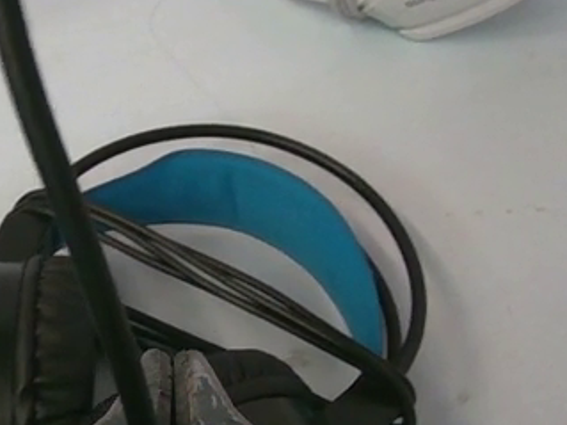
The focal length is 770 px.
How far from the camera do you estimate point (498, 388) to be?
33.6cm

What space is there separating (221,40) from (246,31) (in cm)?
1.7

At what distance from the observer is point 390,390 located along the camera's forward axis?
274mm

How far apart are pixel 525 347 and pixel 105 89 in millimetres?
262

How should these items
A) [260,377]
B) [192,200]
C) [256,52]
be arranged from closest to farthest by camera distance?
[260,377]
[192,200]
[256,52]

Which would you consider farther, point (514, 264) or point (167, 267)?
point (514, 264)

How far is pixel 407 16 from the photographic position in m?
0.456

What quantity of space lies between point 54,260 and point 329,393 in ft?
0.439

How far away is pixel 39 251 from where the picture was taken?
297 millimetres

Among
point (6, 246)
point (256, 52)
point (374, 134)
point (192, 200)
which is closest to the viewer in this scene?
point (6, 246)

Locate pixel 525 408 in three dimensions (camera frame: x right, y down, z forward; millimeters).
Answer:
(100, 82, 331)

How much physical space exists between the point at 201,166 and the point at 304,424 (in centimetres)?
14.7

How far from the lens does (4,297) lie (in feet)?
0.768

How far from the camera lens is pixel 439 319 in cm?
35.6

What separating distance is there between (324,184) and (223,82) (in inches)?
3.68

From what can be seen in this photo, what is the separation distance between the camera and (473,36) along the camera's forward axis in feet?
1.606

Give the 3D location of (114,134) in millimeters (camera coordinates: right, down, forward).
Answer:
(-93, -43, 416)

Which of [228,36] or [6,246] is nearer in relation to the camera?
[6,246]

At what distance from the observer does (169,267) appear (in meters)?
0.290

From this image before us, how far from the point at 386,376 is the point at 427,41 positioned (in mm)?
269

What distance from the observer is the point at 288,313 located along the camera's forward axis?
10.86 inches

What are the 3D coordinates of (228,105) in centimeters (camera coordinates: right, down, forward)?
(-3.2, -5.9, 43.7)

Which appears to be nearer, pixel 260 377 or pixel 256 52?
pixel 260 377
